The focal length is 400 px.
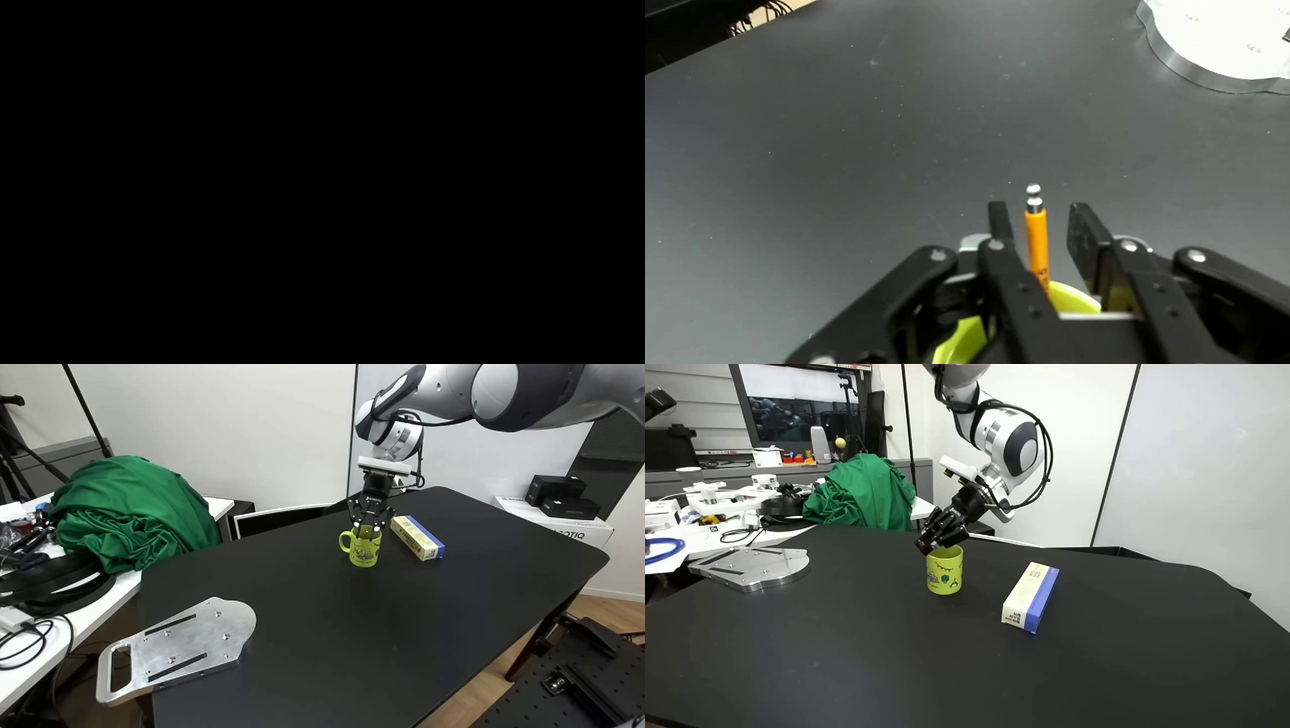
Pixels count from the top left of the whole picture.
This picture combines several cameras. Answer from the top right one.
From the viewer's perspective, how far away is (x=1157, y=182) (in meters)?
0.327

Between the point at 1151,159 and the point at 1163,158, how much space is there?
1.1 cm

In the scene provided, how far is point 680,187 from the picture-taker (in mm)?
291

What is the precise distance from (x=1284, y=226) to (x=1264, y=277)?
0.262m

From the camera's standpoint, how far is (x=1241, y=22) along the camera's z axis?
434mm

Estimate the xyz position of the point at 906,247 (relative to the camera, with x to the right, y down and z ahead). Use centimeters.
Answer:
(-4.3, 4.6, 27.9)

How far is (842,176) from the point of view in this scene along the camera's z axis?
307mm

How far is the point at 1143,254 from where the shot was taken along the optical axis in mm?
121

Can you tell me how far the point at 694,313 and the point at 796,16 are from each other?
11.85 inches

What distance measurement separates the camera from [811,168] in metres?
0.309

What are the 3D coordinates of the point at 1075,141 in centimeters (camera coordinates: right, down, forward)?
(9.5, -3.5, 34.6)

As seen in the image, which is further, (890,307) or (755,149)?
(755,149)

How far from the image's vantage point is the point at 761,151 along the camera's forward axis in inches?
12.37

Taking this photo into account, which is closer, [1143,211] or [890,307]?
[890,307]

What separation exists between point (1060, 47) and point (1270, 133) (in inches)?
8.40

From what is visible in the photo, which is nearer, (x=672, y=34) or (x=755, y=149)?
(x=755, y=149)

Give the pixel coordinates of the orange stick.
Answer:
(1036, 237)

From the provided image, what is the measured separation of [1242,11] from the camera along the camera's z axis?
0.449 m
